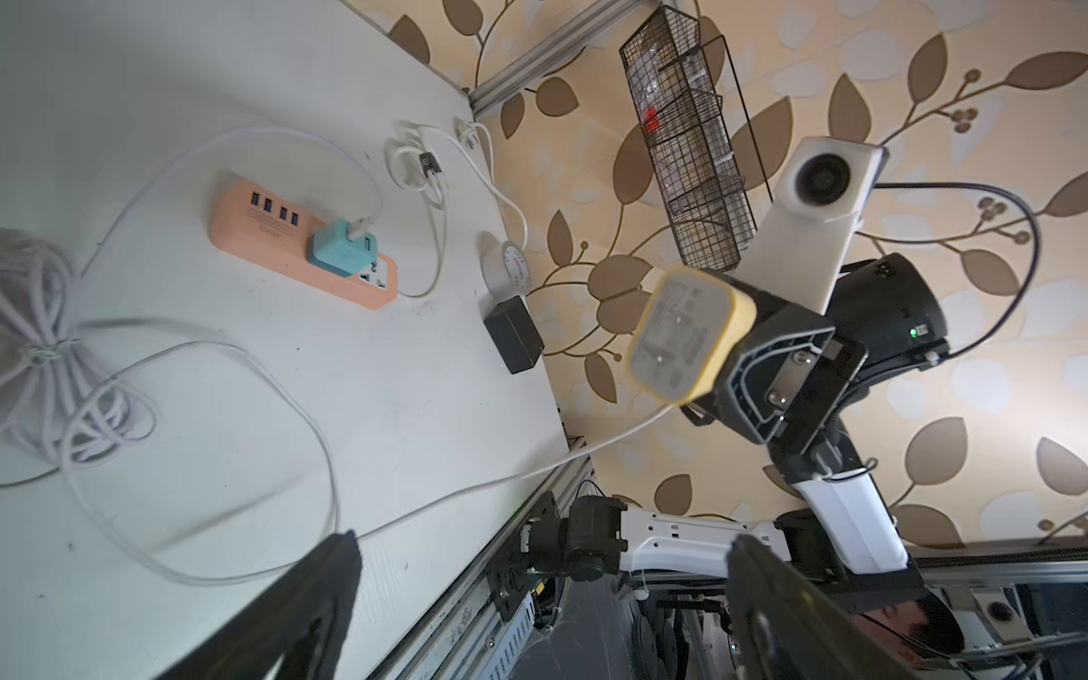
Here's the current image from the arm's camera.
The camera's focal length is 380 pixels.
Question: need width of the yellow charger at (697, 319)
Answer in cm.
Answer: Looks like 3.6 cm.

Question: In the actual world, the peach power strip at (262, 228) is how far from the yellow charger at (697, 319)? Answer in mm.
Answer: Looks like 335 mm.

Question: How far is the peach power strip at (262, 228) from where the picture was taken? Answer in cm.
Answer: Close to 30.6 cm.

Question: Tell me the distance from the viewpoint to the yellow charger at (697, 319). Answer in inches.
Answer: Approximately 5.9 in.

